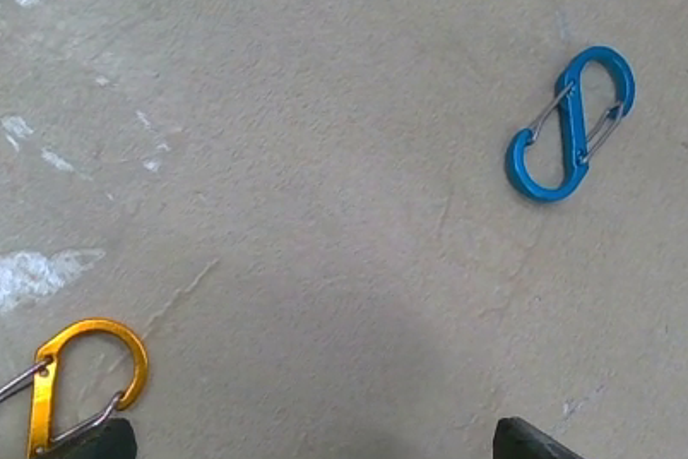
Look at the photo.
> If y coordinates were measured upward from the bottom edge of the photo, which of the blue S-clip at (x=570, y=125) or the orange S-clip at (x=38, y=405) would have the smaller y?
the orange S-clip
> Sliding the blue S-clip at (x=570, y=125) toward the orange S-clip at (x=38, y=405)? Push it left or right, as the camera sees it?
left
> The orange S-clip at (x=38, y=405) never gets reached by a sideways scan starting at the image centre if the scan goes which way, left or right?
right
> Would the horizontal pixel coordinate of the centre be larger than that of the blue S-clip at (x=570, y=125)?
no
